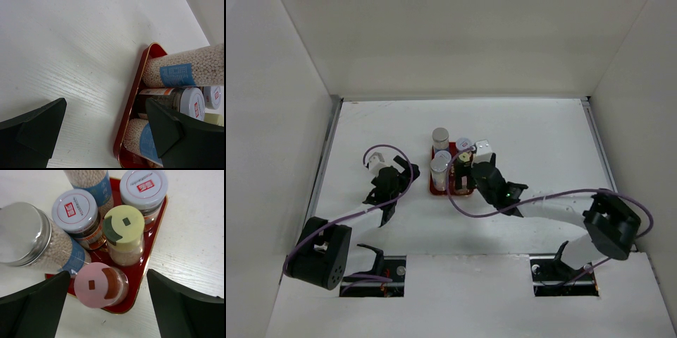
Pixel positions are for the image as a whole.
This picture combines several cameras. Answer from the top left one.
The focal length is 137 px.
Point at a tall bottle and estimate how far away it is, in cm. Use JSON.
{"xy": [182, 70], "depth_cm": 20.1}
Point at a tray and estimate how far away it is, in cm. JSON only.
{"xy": [135, 101], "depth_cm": 24.6}
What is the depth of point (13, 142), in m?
0.07
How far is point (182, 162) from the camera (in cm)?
7.5
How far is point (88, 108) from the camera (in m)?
0.20
